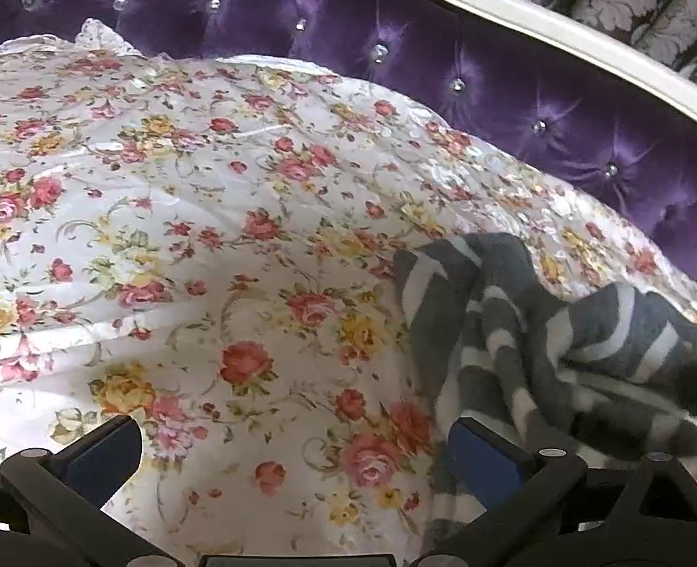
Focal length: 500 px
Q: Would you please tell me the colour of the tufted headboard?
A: The tufted headboard is purple.
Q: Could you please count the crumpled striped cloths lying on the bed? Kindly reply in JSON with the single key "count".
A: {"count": 1}
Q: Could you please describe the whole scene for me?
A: A gripper is held over a bed with a flower-patterned cover. A crumpled striped cloth lies on the right side, and a padded headboard with shiny buttons runs along the back. Some patterned fabric is visible in the top right corner.
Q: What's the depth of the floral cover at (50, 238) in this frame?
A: 234 mm
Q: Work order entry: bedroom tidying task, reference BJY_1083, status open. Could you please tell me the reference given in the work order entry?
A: The reference is BJY_1083.
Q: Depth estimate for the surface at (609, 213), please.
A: 480 mm
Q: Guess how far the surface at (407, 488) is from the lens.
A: 204 mm
